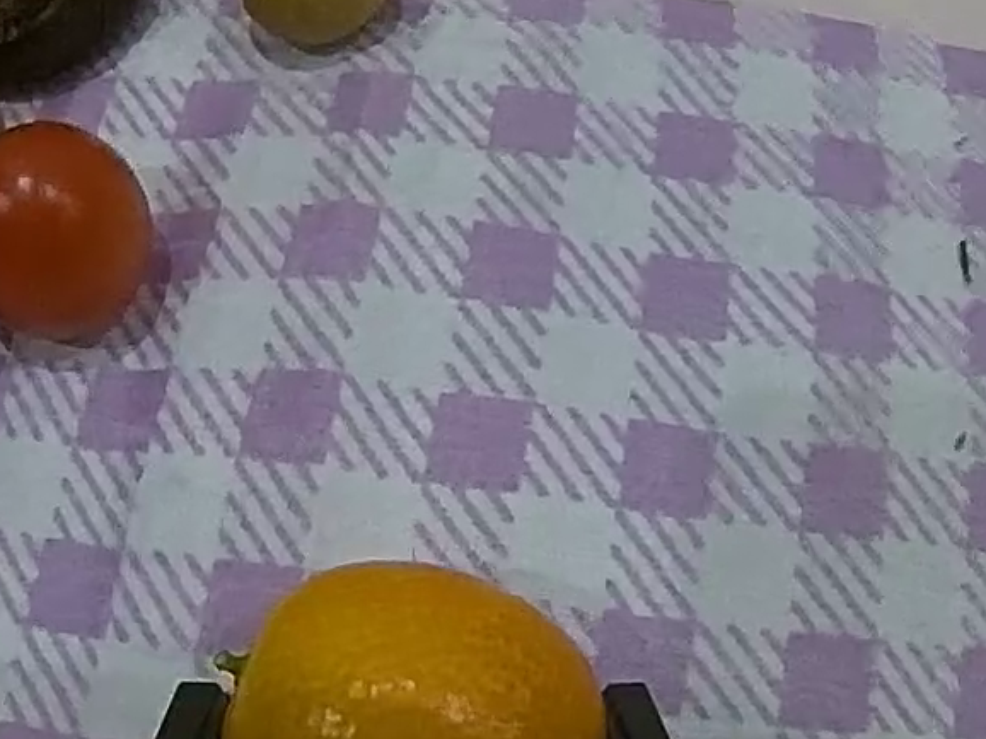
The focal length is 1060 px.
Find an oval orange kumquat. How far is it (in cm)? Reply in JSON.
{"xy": [418, 724], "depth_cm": 10.1}
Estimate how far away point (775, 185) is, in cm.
15.3
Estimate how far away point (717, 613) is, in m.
0.133
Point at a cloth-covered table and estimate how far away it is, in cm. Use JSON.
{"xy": [923, 311], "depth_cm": 14.5}
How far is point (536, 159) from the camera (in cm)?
15.6
